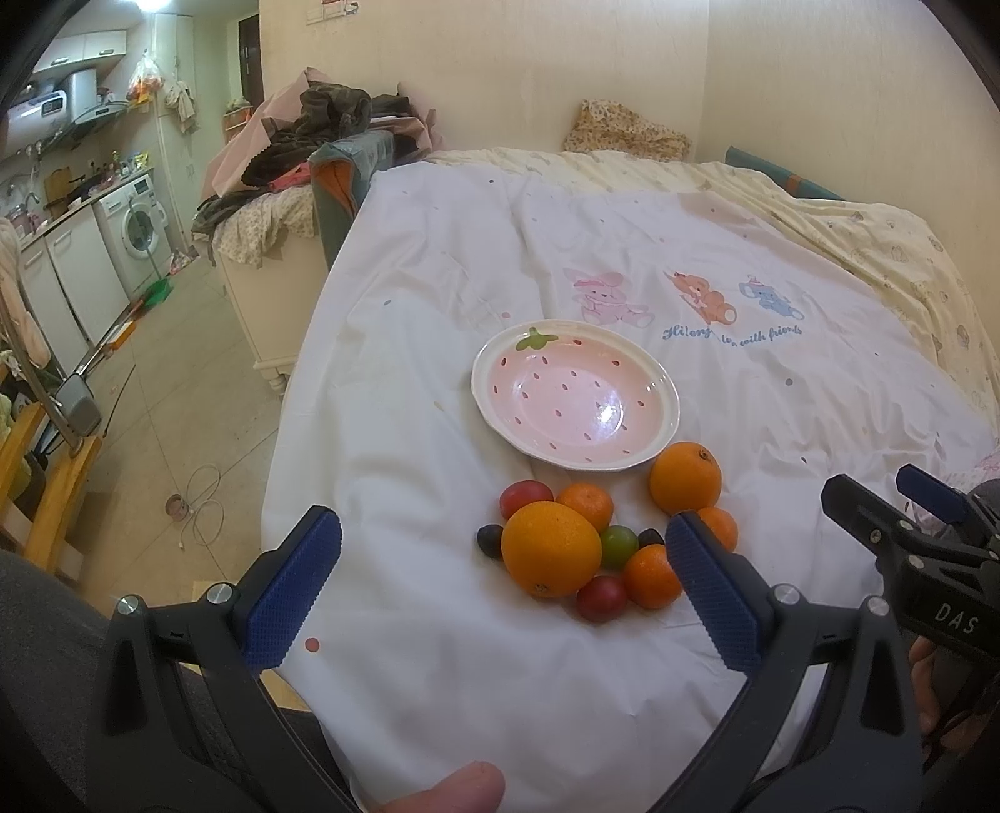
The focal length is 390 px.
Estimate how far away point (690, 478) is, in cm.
25.8
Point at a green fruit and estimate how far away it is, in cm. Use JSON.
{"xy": [619, 543], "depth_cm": 24.3}
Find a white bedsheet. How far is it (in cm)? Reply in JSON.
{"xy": [439, 667], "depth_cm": 17.9}
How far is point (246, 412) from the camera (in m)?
0.979
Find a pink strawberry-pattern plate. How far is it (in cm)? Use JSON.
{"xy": [574, 396], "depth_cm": 37.7}
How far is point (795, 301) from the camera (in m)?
0.531
